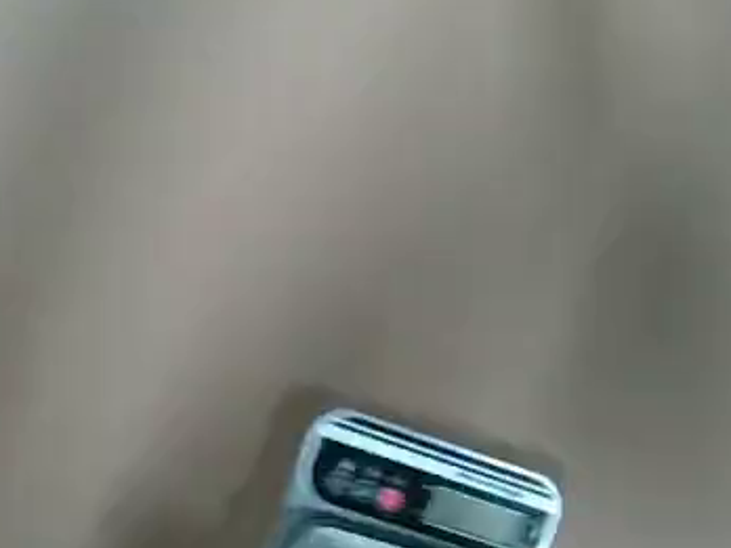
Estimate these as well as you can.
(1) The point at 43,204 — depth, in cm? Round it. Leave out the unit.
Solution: 40
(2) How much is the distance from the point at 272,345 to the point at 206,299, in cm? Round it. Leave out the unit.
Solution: 4
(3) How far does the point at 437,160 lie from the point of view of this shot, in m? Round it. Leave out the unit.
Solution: 0.46
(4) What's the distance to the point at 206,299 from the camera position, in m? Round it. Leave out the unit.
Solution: 0.42
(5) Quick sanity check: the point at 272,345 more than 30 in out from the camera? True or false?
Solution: false
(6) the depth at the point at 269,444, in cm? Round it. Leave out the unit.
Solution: 43
